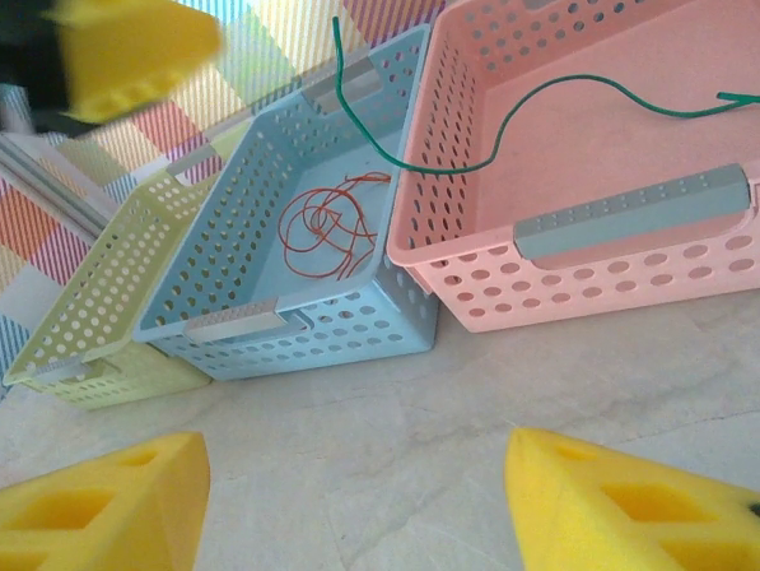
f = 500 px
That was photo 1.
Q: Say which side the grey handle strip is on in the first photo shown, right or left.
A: Right.
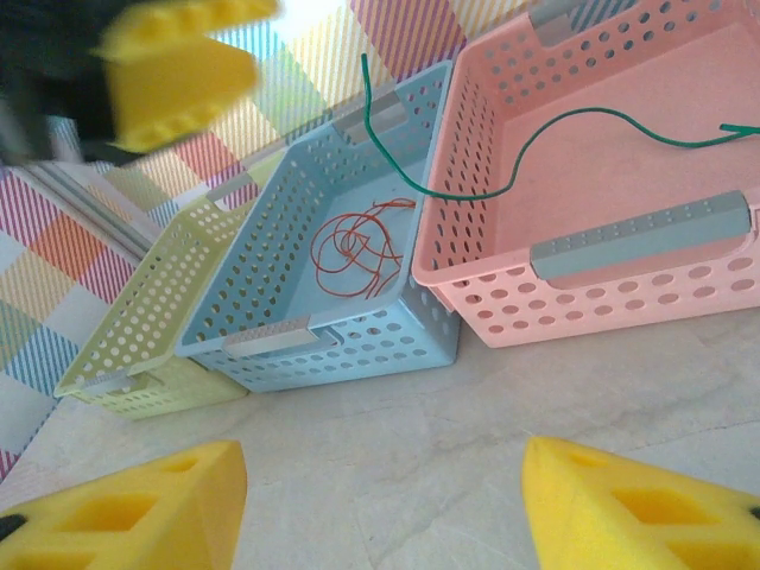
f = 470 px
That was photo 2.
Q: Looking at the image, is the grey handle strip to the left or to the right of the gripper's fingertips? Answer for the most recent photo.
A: Right.
